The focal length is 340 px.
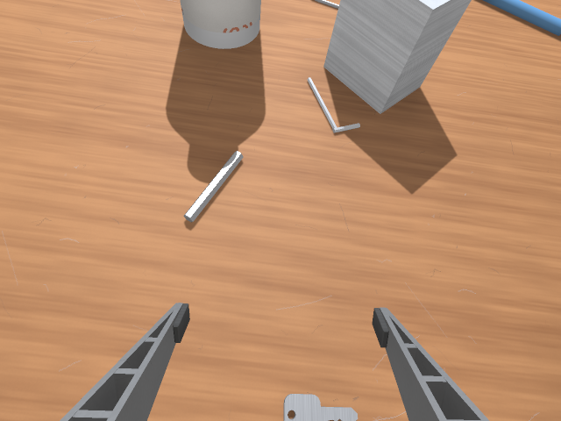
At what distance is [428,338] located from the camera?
0.194m

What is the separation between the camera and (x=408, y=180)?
0.245m

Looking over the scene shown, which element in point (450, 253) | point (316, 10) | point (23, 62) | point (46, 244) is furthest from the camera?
point (316, 10)

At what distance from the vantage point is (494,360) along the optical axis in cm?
19.2

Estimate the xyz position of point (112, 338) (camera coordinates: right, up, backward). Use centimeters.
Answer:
(-8.9, -6.7, -17.8)

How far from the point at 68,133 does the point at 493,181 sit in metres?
0.310

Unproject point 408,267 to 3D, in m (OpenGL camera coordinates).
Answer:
(0.081, -0.036, -0.213)

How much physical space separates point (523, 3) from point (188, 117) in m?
0.368

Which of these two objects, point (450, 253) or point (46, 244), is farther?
point (450, 253)

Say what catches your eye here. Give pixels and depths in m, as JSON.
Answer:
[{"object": "block", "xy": [389, 45], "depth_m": 0.233}, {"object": "marker", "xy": [529, 14], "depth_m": 0.351}, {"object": "hex key", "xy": [327, 112], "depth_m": 0.264}]

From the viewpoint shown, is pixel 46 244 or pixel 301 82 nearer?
pixel 46 244

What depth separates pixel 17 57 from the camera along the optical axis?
26.2cm

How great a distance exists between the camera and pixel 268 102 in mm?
267

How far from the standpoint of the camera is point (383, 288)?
0.205m

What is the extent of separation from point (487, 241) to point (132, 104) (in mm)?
271

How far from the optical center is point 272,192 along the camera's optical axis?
229 millimetres

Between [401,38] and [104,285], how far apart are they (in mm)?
240

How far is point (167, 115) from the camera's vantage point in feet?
0.823
